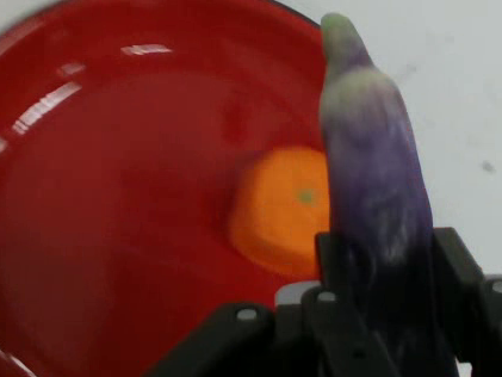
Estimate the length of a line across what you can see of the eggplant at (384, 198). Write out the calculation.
True size ≈ 2.6 cm
Endpoints: (330, 207), (426, 192)
Size in pixels = √((426 - 330)² + (207 - 192)²) = 97 px
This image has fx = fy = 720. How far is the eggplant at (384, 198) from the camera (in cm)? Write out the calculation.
Depth = focal length × true size / size in pixels = 720 × 2.6 / 97 = 19.3 cm
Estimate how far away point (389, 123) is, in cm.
19.5
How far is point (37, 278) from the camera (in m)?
0.347
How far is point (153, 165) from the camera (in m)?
0.367
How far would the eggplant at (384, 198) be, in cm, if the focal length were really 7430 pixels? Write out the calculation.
Depth = focal length × true size / size in pixels = 7430 × 2.6 / 97 = 199.2 cm
